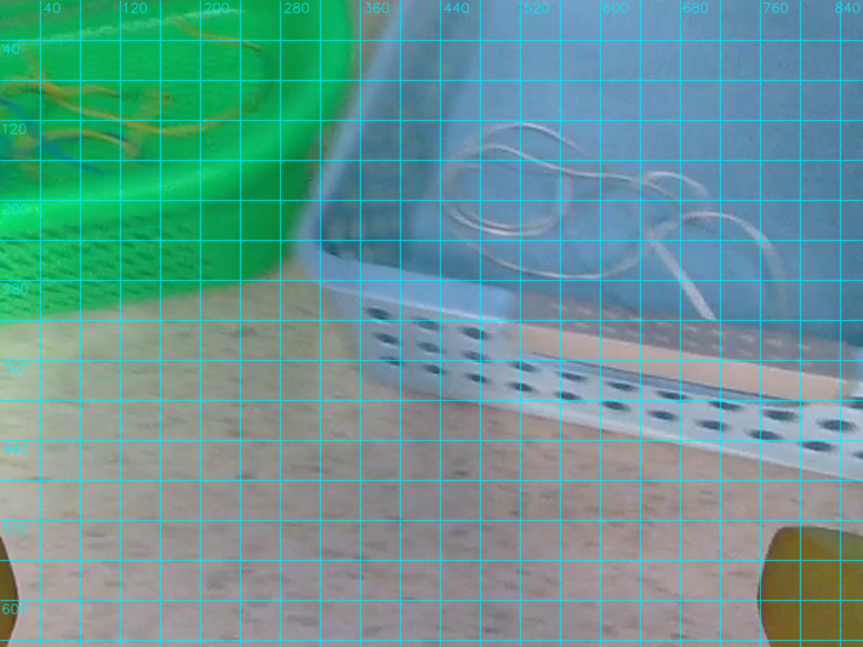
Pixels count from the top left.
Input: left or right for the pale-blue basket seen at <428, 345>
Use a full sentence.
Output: The side of the gripper that the pale-blue basket seen at <428, 345> is on is the right.
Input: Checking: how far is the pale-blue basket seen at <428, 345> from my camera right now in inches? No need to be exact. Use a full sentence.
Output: The depth of the pale-blue basket seen at <428, 345> is 9 inches.
